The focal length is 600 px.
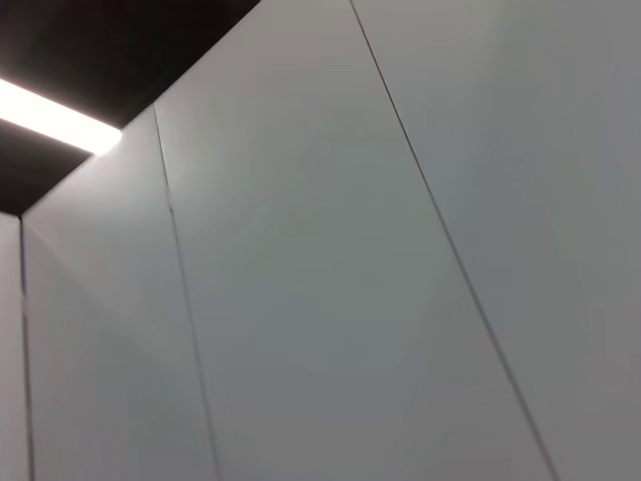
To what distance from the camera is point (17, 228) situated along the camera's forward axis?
3.896ft

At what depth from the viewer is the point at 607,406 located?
1.519ft

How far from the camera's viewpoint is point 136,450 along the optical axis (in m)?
0.822

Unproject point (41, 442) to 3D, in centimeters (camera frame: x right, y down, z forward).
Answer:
(-45.7, 32.1, 97.9)

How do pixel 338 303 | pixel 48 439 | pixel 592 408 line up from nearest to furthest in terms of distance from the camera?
pixel 592 408 → pixel 338 303 → pixel 48 439

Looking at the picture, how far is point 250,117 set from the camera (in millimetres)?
822

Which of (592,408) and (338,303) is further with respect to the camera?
(338,303)

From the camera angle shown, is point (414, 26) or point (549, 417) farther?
point (414, 26)

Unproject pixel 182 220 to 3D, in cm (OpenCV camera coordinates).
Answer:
(-20.6, -3.0, 86.7)

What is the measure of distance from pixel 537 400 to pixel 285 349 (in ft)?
0.948

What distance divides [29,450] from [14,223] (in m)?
0.437

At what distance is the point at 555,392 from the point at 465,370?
0.264ft

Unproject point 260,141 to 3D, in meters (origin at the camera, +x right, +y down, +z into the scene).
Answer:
(-0.087, -0.132, 0.796)

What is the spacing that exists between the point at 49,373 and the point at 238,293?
1.493 ft

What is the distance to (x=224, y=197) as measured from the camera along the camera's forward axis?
81.8 cm

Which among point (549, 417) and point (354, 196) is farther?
point (354, 196)

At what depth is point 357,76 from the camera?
0.713m

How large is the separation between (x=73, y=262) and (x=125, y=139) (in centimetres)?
22.7

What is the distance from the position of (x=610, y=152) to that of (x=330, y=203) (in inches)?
11.79

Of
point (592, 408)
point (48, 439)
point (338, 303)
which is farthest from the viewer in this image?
point (48, 439)

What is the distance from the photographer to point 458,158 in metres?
0.599

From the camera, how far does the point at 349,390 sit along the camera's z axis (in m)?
0.619

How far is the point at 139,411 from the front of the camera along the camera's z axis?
2.744 feet
